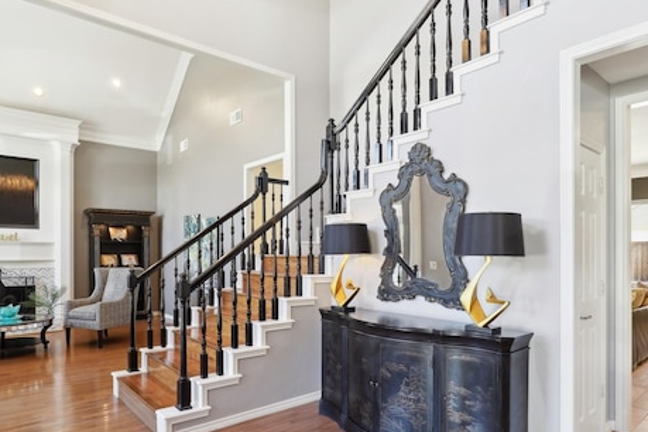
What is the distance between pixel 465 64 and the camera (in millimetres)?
3014

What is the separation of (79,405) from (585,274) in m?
4.11

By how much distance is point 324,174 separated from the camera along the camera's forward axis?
4352mm

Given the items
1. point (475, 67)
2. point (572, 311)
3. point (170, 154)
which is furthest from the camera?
point (170, 154)

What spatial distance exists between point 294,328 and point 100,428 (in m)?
1.67

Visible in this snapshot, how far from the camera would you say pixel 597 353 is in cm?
308

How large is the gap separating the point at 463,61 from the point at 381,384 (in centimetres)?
227

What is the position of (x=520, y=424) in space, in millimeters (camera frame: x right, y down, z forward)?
(1129, 1207, 2470)

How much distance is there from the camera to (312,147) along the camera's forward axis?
5410 mm

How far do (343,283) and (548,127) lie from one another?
1938 mm

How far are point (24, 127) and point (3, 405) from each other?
5.34 metres

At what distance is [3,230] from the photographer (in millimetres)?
7000

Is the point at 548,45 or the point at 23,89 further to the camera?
the point at 23,89

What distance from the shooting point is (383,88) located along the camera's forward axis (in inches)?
195

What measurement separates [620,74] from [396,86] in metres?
2.14

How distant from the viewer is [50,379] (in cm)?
431

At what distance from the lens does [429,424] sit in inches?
102

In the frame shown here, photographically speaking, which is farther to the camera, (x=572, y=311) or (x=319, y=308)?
(x=319, y=308)

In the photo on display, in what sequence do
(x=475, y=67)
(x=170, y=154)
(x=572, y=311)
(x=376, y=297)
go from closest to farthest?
(x=572, y=311) < (x=475, y=67) < (x=376, y=297) < (x=170, y=154)

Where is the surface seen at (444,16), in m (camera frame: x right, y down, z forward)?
(1.18, -1.98, 4.55)

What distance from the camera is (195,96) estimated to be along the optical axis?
804cm

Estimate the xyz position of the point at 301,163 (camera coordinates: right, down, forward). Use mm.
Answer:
(-285, -625, 5261)

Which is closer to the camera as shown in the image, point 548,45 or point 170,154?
point 548,45
